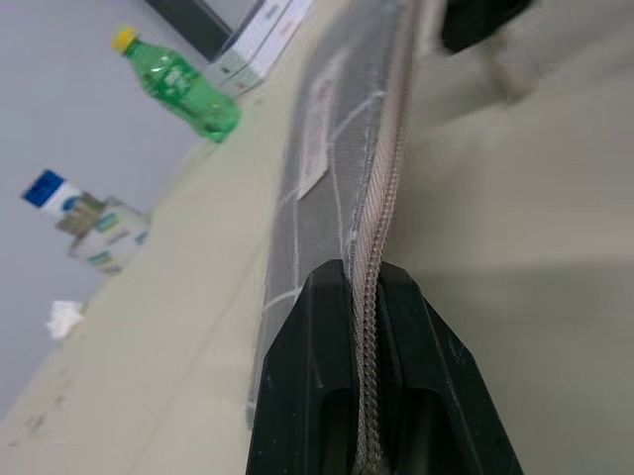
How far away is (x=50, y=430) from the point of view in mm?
345

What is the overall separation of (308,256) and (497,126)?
94 millimetres

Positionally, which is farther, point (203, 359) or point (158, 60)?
point (158, 60)

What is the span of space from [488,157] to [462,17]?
1.99 inches

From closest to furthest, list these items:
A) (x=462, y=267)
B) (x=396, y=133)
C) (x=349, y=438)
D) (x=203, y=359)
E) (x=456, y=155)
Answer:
(x=349, y=438)
(x=396, y=133)
(x=462, y=267)
(x=456, y=155)
(x=203, y=359)

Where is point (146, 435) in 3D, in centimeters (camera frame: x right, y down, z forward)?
(-9.9, 11.4, 22.5)

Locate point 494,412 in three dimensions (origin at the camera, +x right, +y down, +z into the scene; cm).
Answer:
(2.7, 2.6, 5.8)

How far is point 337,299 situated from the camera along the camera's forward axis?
72 mm

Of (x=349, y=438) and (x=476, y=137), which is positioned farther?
(x=476, y=137)

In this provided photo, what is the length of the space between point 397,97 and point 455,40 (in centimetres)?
6.3

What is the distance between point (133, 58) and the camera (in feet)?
1.368

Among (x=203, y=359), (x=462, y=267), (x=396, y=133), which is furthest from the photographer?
(x=203, y=359)

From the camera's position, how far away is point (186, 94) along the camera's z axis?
17.15 inches

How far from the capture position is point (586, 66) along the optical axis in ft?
0.453

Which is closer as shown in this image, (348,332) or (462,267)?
(348,332)

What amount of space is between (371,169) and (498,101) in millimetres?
107

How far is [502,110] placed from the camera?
0.514ft

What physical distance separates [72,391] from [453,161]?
0.387 metres

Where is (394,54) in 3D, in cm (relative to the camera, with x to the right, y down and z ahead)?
(2.0, -4.8, 10.1)

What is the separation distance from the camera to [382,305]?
0.071 m

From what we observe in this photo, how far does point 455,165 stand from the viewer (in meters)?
0.157

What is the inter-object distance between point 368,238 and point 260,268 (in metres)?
0.168

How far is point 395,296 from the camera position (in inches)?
2.85
